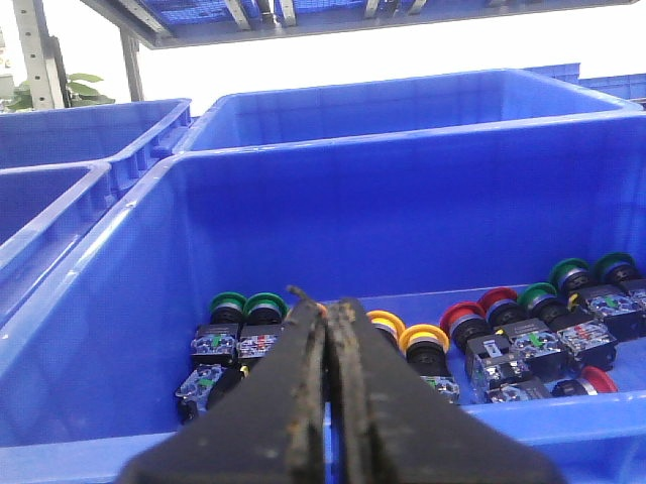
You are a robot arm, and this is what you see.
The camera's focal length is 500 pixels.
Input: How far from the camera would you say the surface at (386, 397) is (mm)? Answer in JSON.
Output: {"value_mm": 70}
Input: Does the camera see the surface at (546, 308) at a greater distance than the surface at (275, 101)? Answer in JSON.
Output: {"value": false}
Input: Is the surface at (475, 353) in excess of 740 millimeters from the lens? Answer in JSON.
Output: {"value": false}
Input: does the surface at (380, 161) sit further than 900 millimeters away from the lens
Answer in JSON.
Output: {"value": false}
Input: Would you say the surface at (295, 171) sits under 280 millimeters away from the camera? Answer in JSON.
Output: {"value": false}
